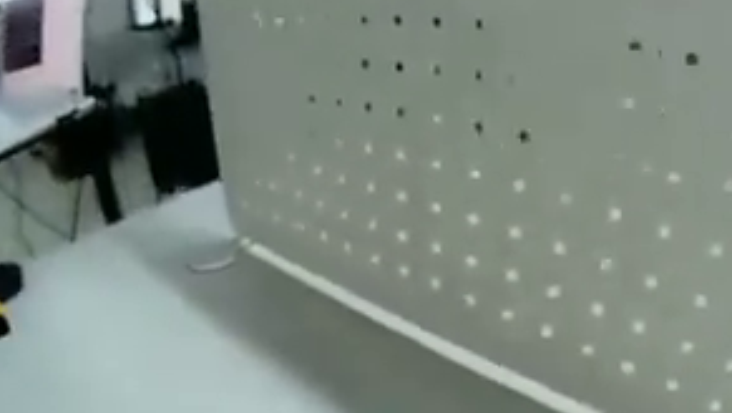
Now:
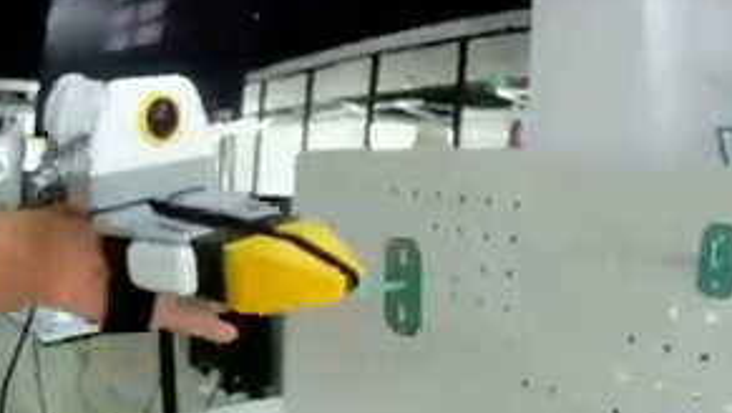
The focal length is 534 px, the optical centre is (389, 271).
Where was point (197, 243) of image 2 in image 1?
moved
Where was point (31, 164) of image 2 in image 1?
out of view
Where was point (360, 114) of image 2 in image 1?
out of view
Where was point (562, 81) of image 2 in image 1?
out of view
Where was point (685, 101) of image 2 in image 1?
out of view
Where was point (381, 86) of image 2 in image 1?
out of view
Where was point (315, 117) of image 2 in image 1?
out of view
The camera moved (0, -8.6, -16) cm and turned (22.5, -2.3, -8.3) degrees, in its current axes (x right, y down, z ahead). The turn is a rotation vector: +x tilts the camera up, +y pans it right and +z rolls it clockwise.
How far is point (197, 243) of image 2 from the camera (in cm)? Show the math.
Same point in image 1: it moved, so can't triangulate
Depth by eye ≈ 21.0 cm
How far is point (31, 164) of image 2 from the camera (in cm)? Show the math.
Same point in image 1: out of view, so can't triangulate
Depth by eye ≈ 435.5 cm
